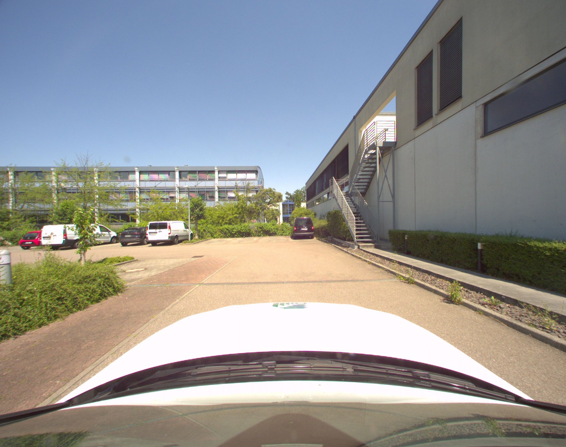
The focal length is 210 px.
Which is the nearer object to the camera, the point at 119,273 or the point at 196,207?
the point at 119,273

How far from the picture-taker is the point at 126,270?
515cm

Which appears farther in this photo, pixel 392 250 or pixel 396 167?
pixel 396 167

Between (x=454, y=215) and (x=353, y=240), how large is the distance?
5.46 meters

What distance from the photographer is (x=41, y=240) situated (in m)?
16.9

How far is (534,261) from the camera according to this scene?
157 inches

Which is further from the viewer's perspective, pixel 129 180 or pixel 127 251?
pixel 129 180

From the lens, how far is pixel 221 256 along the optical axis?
34.5 feet

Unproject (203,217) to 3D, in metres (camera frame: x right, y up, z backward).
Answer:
(-7.58, 0.44, -19.21)

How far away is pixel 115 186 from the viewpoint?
1041 inches

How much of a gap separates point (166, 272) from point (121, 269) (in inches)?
84.1

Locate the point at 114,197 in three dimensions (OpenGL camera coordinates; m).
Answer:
(-23.35, 3.35, -28.60)

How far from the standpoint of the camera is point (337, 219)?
13149 millimetres

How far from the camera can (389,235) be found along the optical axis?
917 cm

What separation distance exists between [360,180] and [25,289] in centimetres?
1612

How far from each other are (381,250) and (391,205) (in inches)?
130

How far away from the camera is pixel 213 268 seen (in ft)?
24.6

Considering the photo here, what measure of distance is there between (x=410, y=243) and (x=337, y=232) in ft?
20.0

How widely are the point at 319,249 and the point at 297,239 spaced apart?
220 inches

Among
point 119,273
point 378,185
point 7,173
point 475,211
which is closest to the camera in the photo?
point 119,273

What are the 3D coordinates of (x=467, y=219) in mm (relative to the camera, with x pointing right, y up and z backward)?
(5782, 87, -6777)

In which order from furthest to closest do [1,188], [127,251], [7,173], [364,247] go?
[1,188] > [7,173] > [127,251] > [364,247]

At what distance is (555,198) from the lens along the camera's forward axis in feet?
15.2
